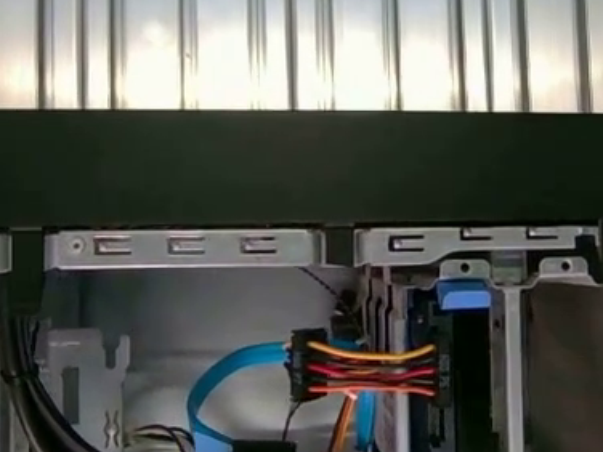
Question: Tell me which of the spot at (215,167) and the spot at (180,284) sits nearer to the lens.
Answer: Looks like the spot at (215,167).

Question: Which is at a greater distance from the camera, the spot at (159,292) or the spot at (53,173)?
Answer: The farther one is the spot at (159,292).

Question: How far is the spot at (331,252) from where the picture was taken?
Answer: About 20.0 centimeters.

